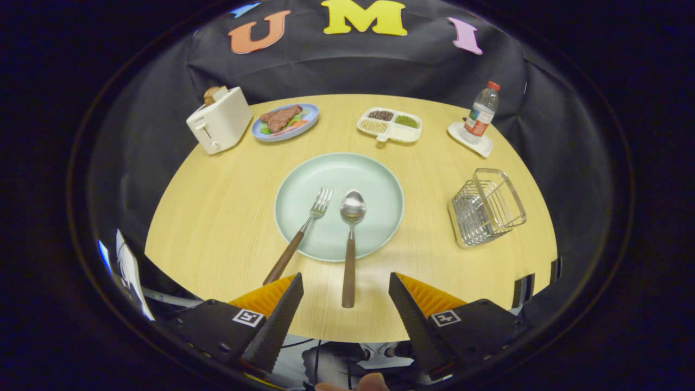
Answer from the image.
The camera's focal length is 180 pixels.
Next: the spoon seen at (351,238) or the point at (391,194), which is closer to the camera? Answer: spoon seen at (351,238)
Give the depth of the counter seen at (217,217) relative to the camera. (Unit: inches) Answer: 10.7
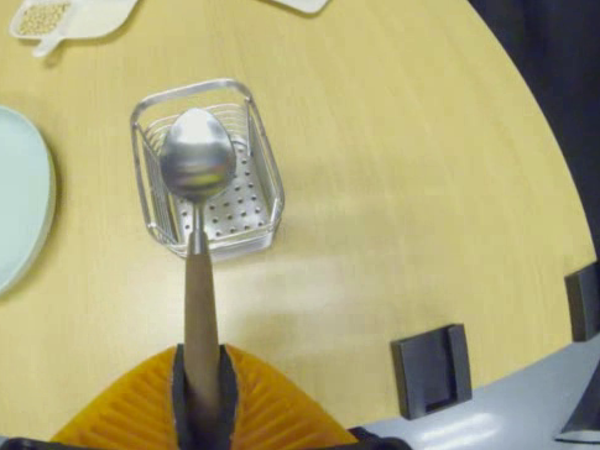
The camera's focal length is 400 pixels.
Give the depth of the wooden table seen at (405,129) relative to the camera. (Unit: inches) Answer: 12.7
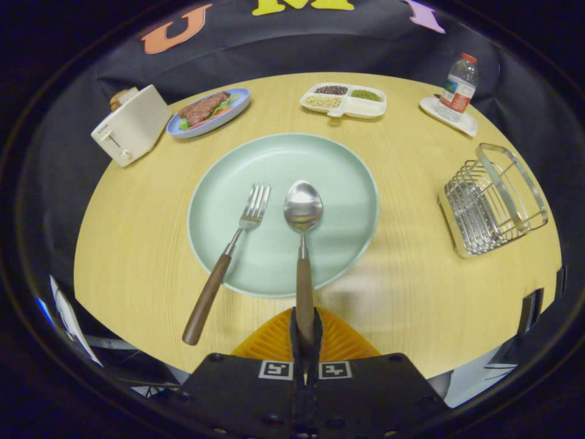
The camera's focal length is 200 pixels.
Give the depth of the fork seen at (228,259) relative to the camera. (Unit: inches) Answer: 6.5
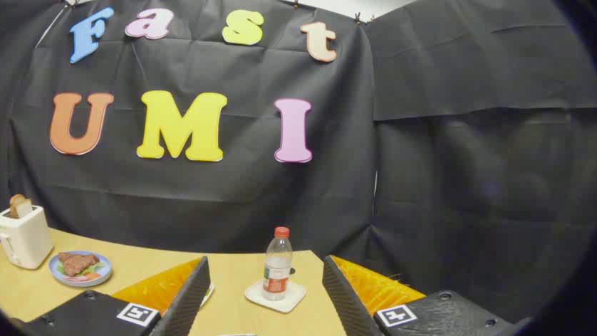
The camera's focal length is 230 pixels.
Give the depth of the point at (147,167) relative to the camera. (Unit: inches) Answer: 29.4
